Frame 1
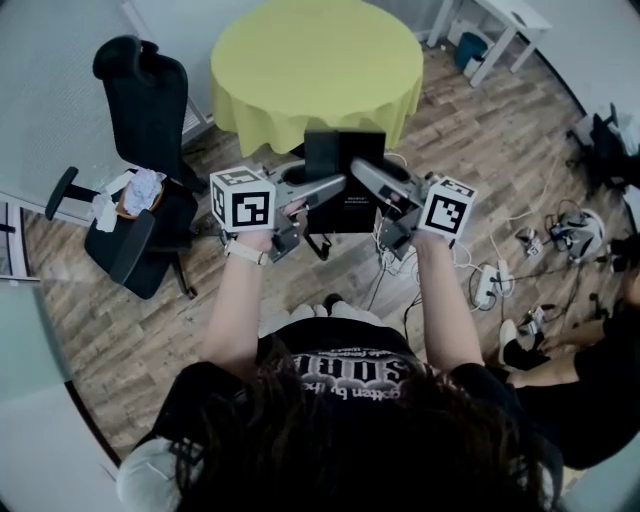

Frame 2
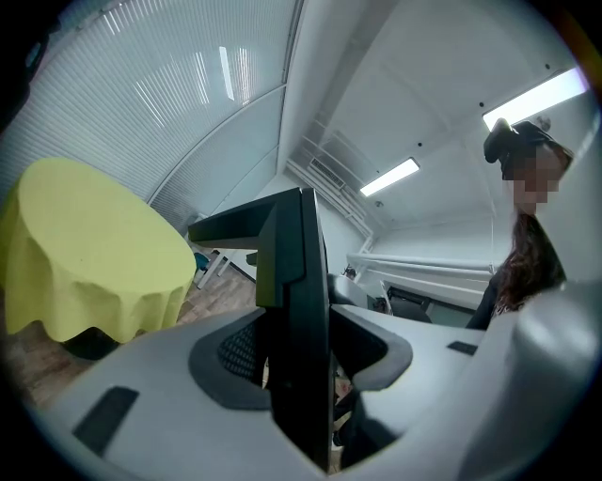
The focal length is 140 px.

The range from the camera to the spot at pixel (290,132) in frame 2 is 6.5 feet.
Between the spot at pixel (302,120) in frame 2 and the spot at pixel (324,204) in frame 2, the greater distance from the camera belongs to the spot at pixel (324,204) in frame 2.
